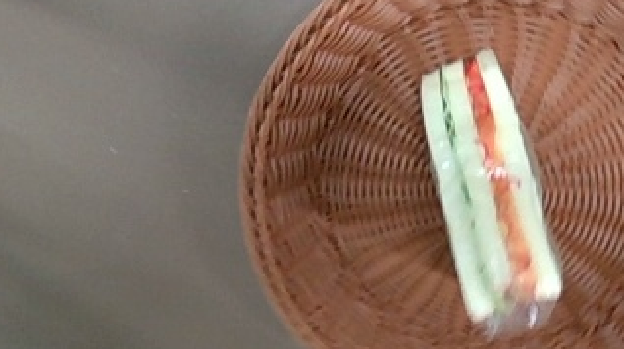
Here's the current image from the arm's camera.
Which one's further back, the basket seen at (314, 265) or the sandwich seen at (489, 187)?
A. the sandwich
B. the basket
B

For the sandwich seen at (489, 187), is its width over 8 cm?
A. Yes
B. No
B

